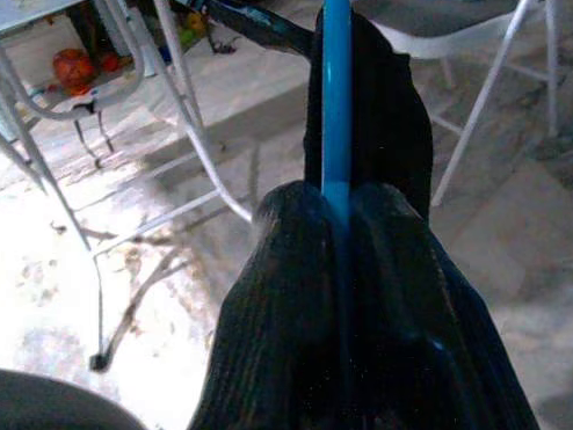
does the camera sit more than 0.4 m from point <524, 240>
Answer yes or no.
Yes.

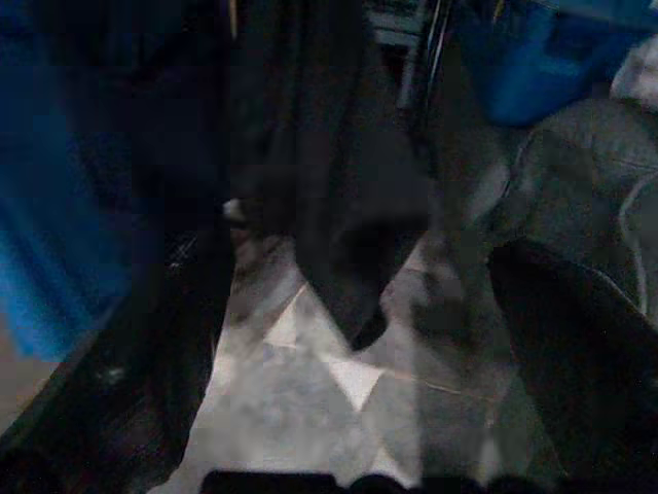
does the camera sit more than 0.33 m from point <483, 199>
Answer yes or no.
Yes.

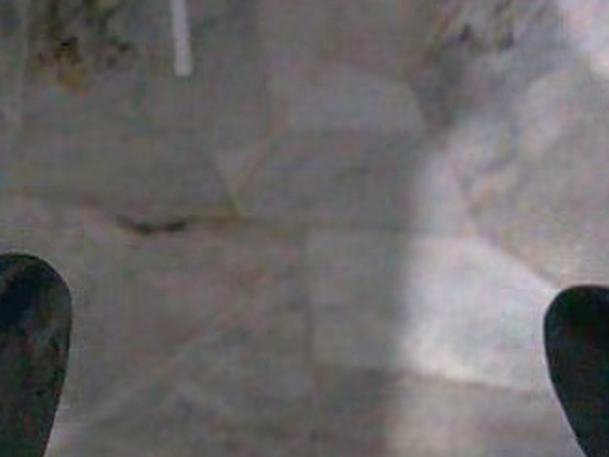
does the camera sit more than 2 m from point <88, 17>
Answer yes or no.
No.

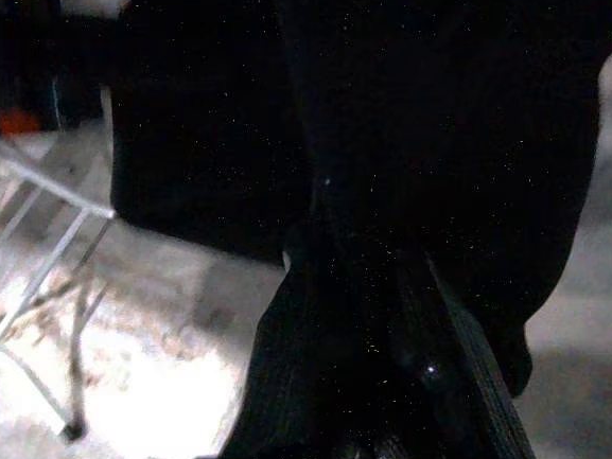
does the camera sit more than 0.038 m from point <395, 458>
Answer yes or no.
Yes.

